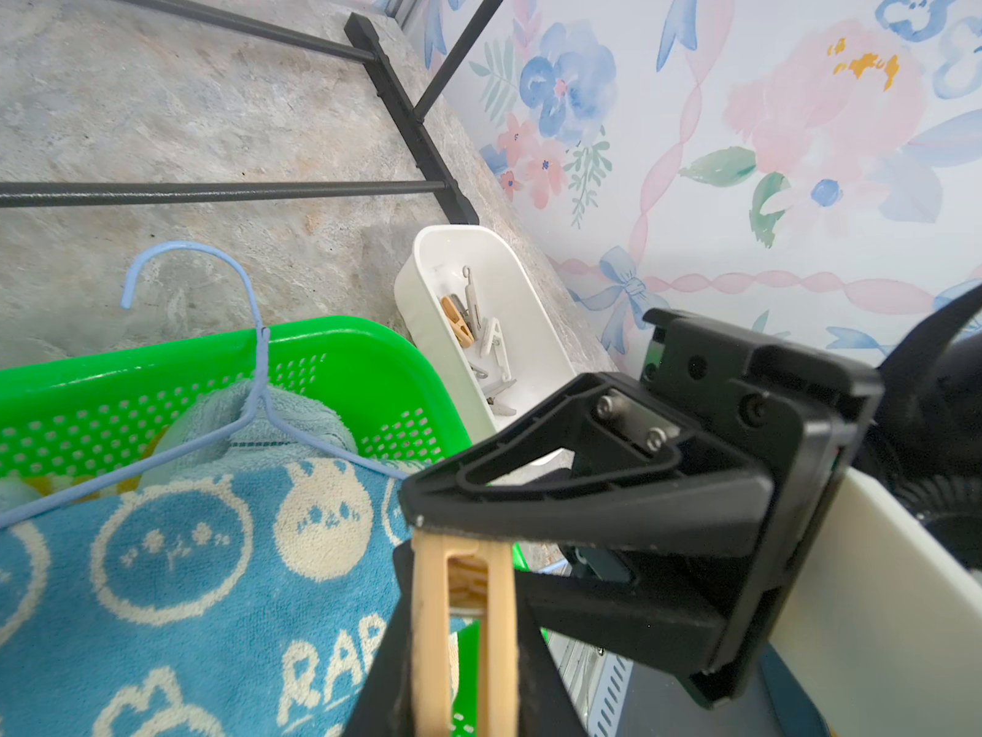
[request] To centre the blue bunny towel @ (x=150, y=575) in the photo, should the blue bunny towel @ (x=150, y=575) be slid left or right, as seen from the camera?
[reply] right
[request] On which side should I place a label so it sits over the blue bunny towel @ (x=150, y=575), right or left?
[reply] left
